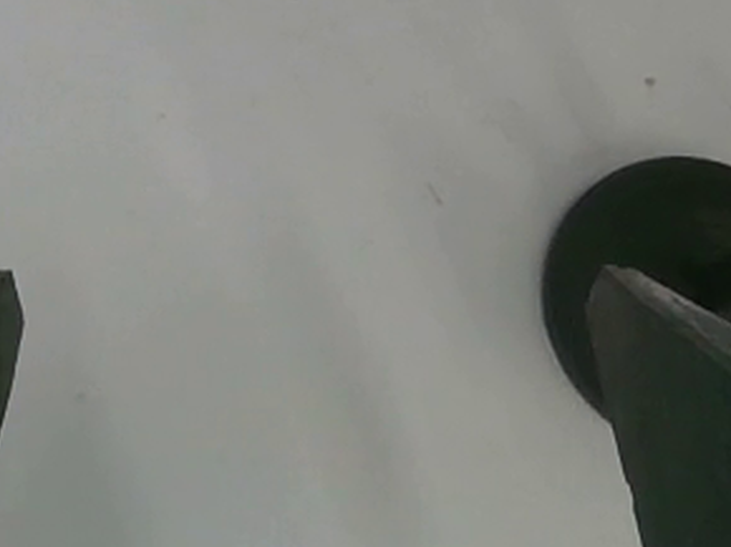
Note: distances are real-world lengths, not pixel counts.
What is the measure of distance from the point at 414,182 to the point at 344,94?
0.047m

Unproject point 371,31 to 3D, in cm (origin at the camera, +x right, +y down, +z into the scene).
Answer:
(0.2, -10.1, 40.2)

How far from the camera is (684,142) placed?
40.0cm

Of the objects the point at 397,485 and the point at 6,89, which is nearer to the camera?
the point at 397,485

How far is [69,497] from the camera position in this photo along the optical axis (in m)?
0.347

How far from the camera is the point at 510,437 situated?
0.365 meters

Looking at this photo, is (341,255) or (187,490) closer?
(187,490)

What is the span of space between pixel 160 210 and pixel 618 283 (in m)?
0.263

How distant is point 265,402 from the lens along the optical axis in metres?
0.361

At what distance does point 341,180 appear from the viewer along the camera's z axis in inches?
15.16

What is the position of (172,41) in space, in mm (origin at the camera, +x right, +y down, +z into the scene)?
(-80, -95, 395)

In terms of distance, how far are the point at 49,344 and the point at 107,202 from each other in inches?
2.25

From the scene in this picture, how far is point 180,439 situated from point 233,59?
0.152 metres

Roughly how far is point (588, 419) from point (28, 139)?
0.237 metres

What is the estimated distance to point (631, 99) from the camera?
40.3 centimetres

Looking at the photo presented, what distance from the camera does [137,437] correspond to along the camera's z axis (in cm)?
35.4

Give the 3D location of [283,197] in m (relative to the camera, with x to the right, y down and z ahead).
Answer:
(-0.032, -0.030, 0.381)

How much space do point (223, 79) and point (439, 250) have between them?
0.365ft

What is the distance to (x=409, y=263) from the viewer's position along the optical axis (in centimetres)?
37.8

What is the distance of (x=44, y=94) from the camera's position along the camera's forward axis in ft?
1.261
